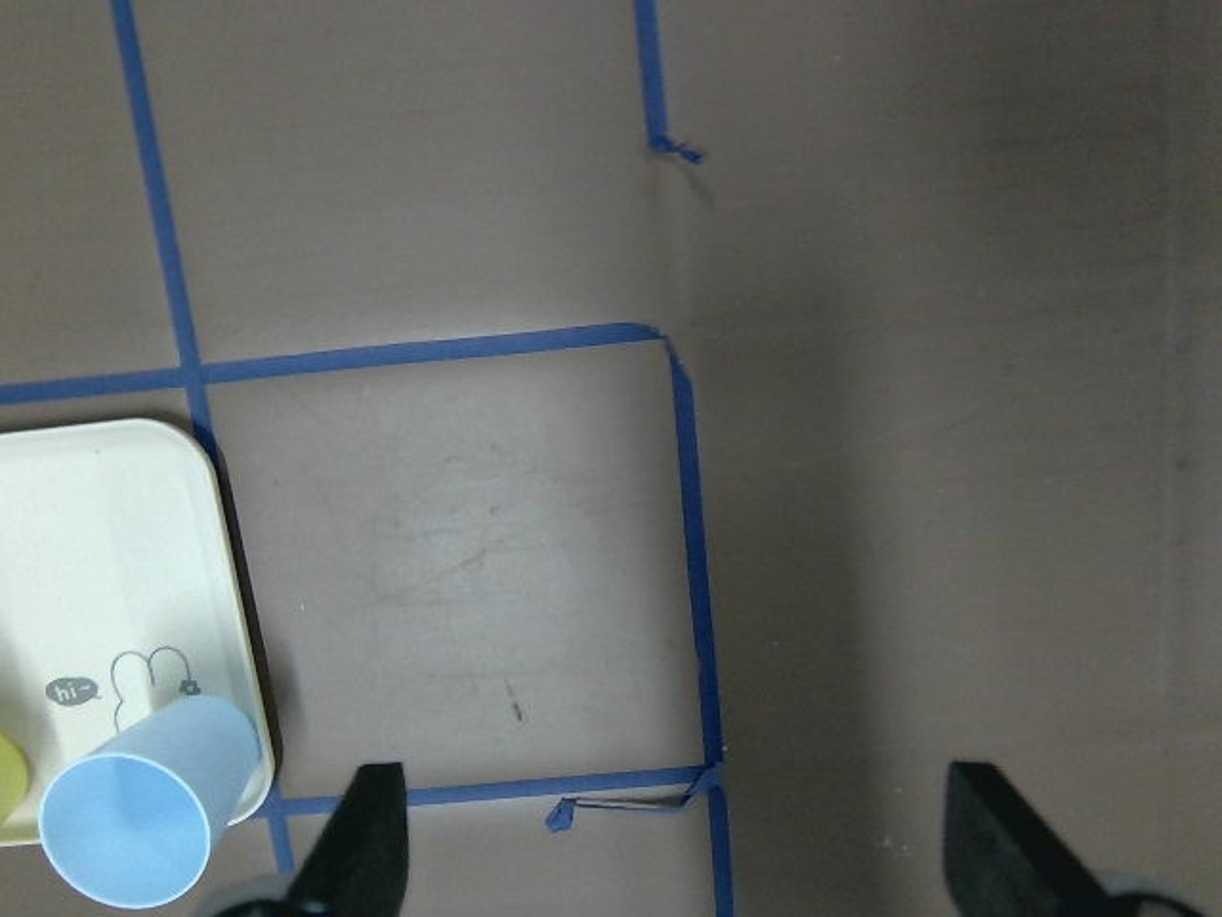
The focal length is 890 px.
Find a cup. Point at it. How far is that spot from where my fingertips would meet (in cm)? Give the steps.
Where the fingertips would meet: pixel (684, 779), depth ≈ 16.0 cm
Cup: pixel (134, 816), depth ≈ 44.1 cm
Forward = object depth - fingertip depth = 44.1 - 16.0 = 28.1 cm
Right of the fingertips ≈ -25.3 cm
Down from the fingertips ≈ 12.0 cm
Total distance = √(forward² + right² + down²) = √(28.1² + (-25.3)² + 12.0²) = 39.7 cm
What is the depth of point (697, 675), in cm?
46.5
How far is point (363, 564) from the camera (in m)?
0.455
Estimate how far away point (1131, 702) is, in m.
0.466
